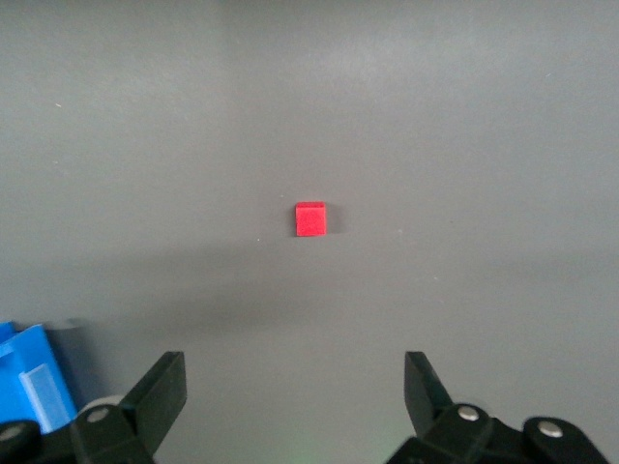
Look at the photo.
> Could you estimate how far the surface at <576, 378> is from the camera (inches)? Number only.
22.6
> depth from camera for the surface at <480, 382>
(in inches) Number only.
22.4
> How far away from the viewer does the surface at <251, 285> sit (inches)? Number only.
20.4
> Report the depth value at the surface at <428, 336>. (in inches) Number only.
21.5
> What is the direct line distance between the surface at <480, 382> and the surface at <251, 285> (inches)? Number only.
14.9
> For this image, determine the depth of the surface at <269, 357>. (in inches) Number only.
21.5
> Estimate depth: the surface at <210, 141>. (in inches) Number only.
18.5
